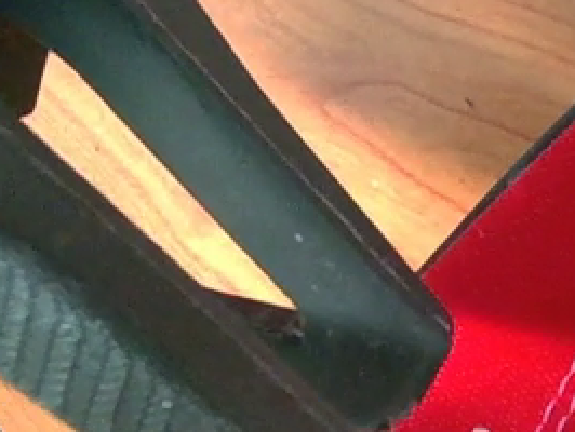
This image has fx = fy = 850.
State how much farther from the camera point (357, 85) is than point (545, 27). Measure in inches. Relative to the camera, point (357, 85) is deeper than point (545, 27) by 1 inch.
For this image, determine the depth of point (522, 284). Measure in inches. Point (522, 284) sits 4 inches from the camera.
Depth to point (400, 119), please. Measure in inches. Point (400, 119) has a depth from the camera of 6 inches.
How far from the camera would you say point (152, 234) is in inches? Point (152, 234) sits 8 inches from the camera.
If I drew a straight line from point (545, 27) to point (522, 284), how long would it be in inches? The real-world distance between point (545, 27) and point (522, 284) is approximately 2 inches.
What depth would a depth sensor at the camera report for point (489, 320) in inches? The range from the camera to point (489, 320) is 4 inches.
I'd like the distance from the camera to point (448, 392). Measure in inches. From where the picture was taken, point (448, 392) is about 4 inches away.
